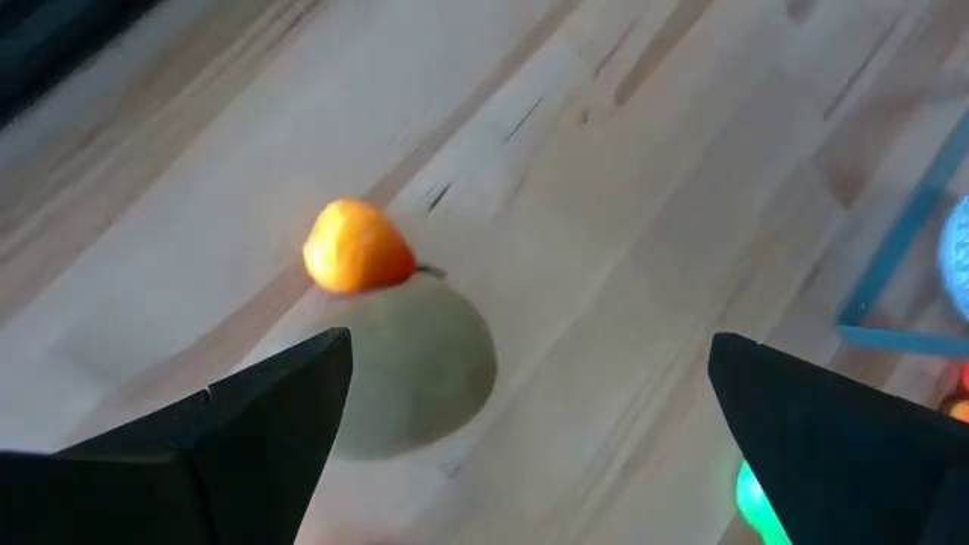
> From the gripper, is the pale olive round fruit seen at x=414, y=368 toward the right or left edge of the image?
left
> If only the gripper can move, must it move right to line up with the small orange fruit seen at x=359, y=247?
nope
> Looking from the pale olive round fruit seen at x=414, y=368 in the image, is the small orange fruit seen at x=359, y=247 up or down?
up
